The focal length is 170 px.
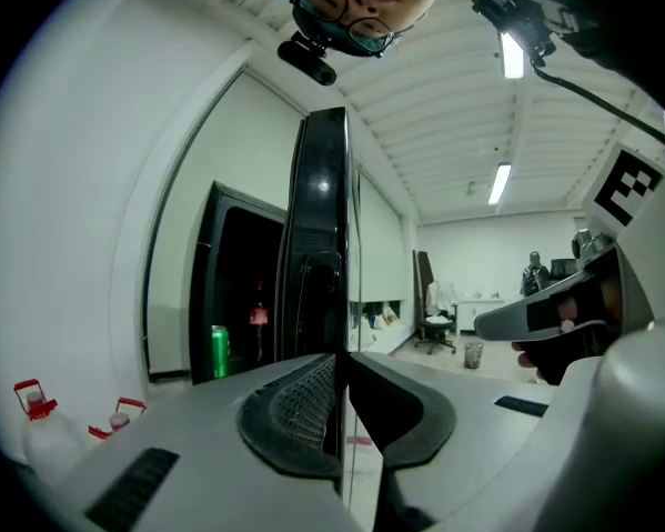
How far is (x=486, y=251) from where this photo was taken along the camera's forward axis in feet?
9.878

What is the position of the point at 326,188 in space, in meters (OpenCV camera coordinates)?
(-0.004, -0.060, 0.122)

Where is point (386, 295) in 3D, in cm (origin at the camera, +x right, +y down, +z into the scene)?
(84.5, 46.5, 250.1)

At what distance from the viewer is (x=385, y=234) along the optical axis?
2757mm

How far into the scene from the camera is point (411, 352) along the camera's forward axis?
220.7 centimetres

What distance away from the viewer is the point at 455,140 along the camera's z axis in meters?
1.713

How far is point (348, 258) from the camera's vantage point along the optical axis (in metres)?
0.114

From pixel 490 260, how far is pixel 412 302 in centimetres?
215.9

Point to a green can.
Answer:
(219,351)

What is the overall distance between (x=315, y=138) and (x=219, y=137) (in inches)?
47.52

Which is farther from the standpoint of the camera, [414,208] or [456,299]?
[414,208]

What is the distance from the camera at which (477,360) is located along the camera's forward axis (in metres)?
1.504

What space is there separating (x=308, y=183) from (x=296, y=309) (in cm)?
9.5

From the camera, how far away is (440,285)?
2685mm

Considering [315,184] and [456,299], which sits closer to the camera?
[315,184]

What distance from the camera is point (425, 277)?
3126mm

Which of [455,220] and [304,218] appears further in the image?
[455,220]

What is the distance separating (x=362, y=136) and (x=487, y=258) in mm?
3661
